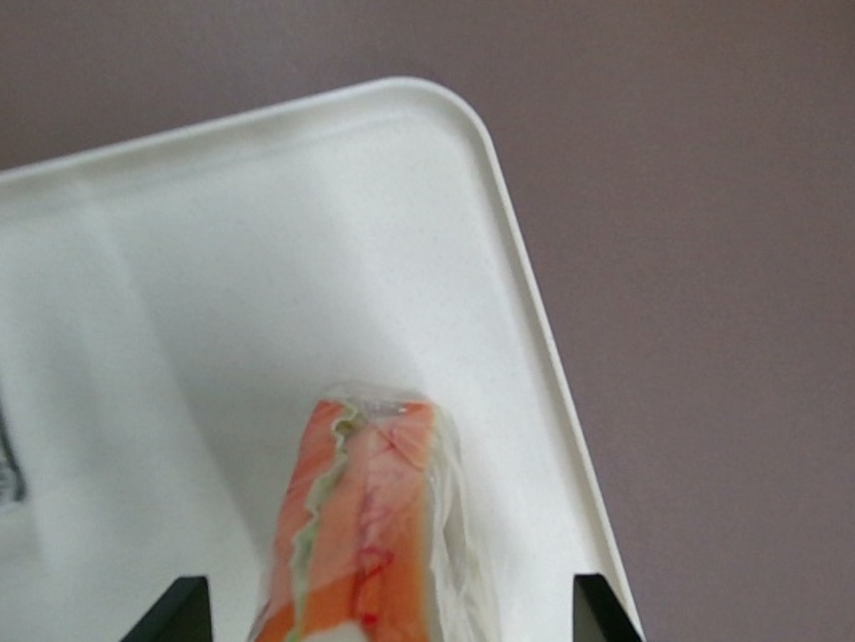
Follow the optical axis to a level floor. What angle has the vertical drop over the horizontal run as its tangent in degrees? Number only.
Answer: 80
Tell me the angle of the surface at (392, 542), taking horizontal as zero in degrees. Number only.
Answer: 53
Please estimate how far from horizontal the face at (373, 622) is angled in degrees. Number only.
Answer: 30
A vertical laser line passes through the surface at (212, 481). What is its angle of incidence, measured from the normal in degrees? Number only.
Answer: 1
